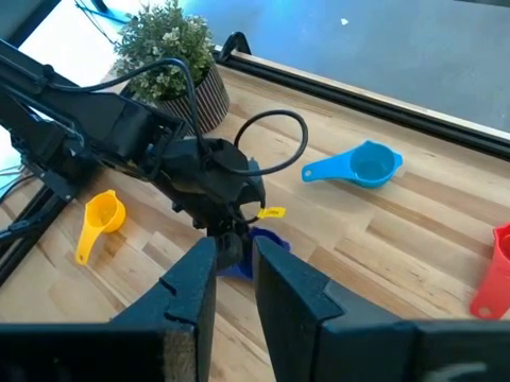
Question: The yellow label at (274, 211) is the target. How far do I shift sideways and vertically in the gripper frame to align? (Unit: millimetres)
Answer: Aligning the claw with the yellow label at (274, 211) in the end effector's frame takes 91 mm right and 147 mm down.

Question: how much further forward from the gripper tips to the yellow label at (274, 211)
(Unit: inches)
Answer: Moving straight along its axis, the tool tip reaches the level of the yellow label at (274, 211) after 14.3 in.

